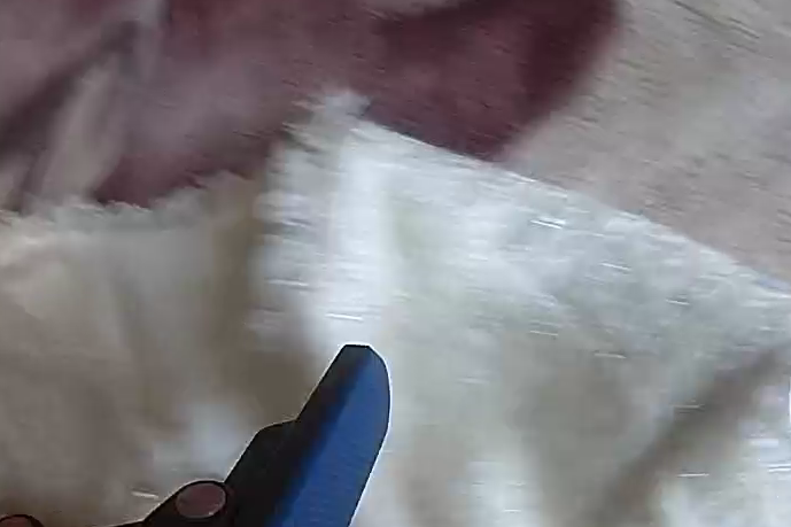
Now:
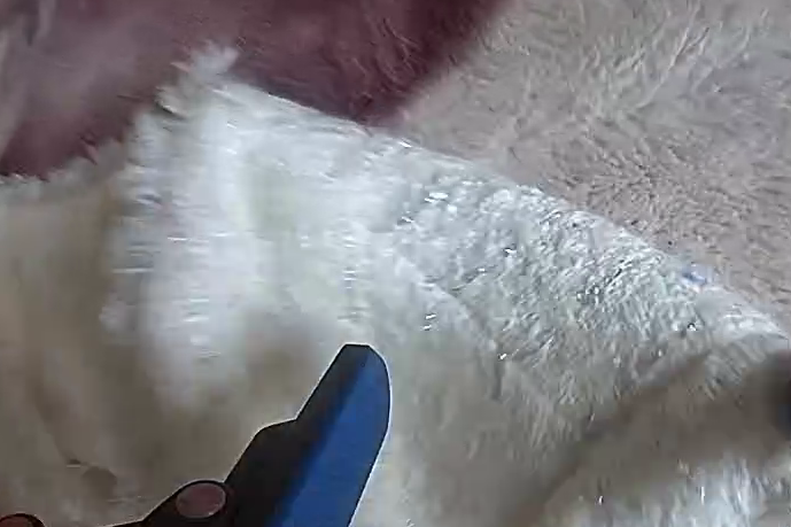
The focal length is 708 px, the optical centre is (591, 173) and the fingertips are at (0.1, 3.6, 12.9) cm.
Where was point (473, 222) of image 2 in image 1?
[581, 242]
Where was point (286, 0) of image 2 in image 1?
[398, 49]
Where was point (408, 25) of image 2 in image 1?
[516, 75]
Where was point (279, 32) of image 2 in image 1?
[393, 78]
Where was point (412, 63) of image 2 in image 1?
[521, 107]
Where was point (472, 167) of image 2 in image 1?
[575, 195]
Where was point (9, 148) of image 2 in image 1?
[110, 177]
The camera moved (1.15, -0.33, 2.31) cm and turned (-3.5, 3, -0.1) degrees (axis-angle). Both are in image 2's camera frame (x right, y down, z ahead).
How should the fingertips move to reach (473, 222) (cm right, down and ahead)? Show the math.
Same point in image 1: (581, 242)
Lens distortion: small
Corrected for the turn = (581, 242) rotated by (3.5, -3, 0.1) degrees = (544, 199)
Disparity in x = 544 - 473 = 71 px
Pixels from centre = 544 - 591 = -47 px
Depth = (focal length * move right - pixels from centre * move ahead) / disparity = (708 * 1.15 - (-47) * 2.31) / 71 = (814.2 - (-108.57)) / 71 = 922.77 / 71 = 13.0 cm
Right of the camera = (x - centre x) * depth / focal length = (473 - 591) * 13.0 / 708 = -2.2 cm
Down from the camera = (y - centre y) * depth / focal length = (222 - 173) * 13.0 / 708 = 0.9 cm
From the fingertips = (right, down, depth) - fingertips = (-2.2, 0.9, 13.0) - (0.1, 3.6, 12.9) = (-2.3, -2.7, 0.1) cm
If I closed now, would that point be between the fingertips? no
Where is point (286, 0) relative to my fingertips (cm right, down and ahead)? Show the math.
Same point in image 1: (398, 49)
Lens distortion: too large to triangulate
Estimated depth: about 15.0 cm
Right of the camera: about -7.1 cm
Down from the camera: about -4.0 cm
From the fingertips = (right, down, depth) - fingertips = (-7.1, -4.0, 15.0) - (0.1, 3.6, 12.9) = (-7.2, -7.6, 2.1) cm
If I closed now, would that point be between the fingertips? no
